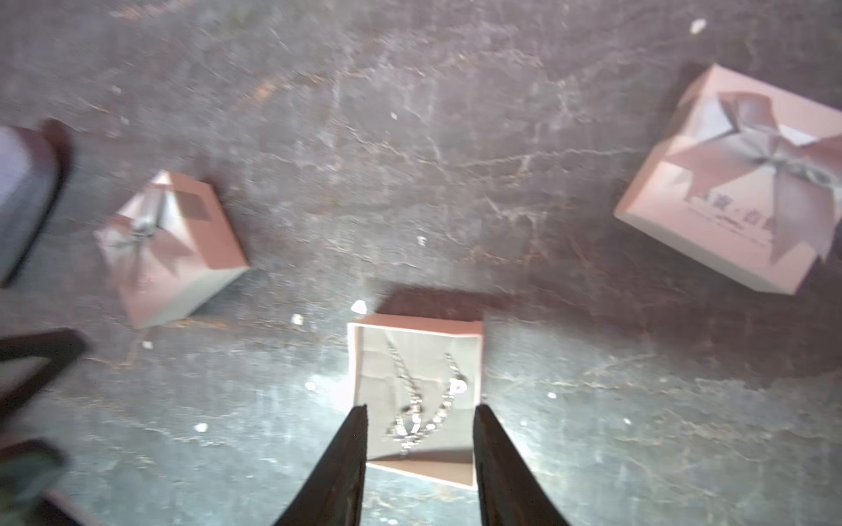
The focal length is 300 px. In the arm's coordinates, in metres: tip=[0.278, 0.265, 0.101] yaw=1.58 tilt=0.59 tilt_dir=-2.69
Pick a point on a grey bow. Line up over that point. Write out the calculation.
Grey bow: pixel (168, 246)
Spot straight below the gripper: (453, 361)
Error right in the image ≈ -0.181 m
Error up in the image ≈ 0.062 m
Image right, in the arm's axes = (cos(yaw), sin(yaw)) = (cos(1.58), sin(1.58)) = (-0.009, 1.000)
Image up, in the arm's axes = (-sin(yaw), cos(yaw)) = (-1.000, -0.009)
Move = error right × image right + error up × image up = -0.181 × (-0.009, 1.000) + 0.062 × (-1.000, -0.009) = (-0.060, -0.182) m
Target = tip + move = (0.278, 0.265) + (-0.060, -0.182) = (0.218, 0.083) m
Length of the move = √((-0.060)² + (-0.182)²) = 0.192 m
Lined up to begin with (within 0.02 m)? 0.192 ≥ 0.02, so no
